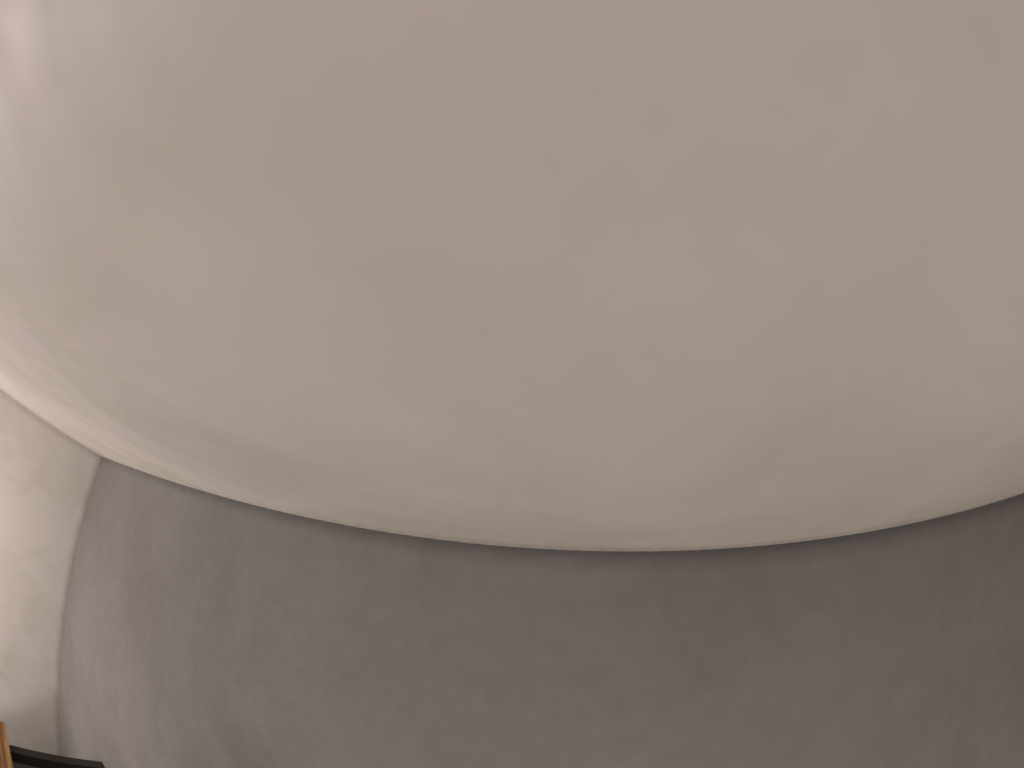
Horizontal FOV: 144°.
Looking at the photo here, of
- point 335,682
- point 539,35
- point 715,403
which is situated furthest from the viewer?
point 335,682

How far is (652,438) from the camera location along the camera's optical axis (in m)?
0.229

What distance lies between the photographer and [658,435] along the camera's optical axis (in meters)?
0.225

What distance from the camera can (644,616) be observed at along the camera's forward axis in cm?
57.5

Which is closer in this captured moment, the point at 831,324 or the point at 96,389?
the point at 831,324

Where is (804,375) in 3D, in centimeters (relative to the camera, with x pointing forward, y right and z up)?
(15.3, 13.4, 0.4)

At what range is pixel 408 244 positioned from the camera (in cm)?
12.5

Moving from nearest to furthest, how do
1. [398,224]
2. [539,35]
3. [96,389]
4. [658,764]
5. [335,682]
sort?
1. [539,35]
2. [398,224]
3. [96,389]
4. [658,764]
5. [335,682]

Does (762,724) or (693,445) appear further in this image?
(762,724)

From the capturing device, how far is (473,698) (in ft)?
1.927

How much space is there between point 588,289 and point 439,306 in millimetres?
56

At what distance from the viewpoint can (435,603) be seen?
716 millimetres

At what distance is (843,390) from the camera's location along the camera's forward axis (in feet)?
0.517

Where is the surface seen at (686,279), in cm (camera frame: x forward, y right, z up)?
(12.1, 5.7, 3.4)

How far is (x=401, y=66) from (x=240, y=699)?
1.359 m

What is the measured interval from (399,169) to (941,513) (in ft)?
2.847

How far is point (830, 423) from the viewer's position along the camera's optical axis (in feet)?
0.613

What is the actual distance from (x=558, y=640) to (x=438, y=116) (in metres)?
0.733

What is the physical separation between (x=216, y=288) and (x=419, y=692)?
0.799 m

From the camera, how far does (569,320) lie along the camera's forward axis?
0.487 ft

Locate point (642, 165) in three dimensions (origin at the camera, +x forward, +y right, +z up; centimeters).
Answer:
(9.0, 3.3, 5.6)

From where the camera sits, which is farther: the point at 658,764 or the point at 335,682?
the point at 335,682

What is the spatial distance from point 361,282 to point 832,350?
194mm
